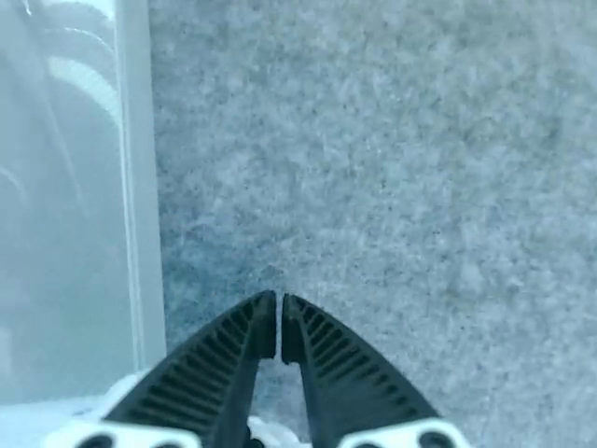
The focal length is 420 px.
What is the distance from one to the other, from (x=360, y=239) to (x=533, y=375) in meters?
0.070

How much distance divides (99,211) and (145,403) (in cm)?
7.1

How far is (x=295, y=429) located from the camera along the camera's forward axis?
0.130m

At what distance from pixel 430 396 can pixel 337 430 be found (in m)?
0.064

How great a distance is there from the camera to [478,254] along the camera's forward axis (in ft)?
0.458

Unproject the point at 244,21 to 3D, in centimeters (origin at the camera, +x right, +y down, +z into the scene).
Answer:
(-2.3, -7.1, 14.9)

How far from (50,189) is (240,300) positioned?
0.068 metres

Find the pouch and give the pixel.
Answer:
(65, 187)

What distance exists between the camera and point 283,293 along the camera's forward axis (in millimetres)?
135

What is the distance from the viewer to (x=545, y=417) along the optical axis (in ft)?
0.435

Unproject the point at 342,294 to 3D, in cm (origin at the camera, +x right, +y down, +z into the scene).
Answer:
(1.1, 2.3, 13.6)

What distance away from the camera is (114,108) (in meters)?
0.135

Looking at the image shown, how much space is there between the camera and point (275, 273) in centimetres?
13.6

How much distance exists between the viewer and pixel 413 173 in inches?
5.64

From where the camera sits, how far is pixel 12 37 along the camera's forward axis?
0.445 feet
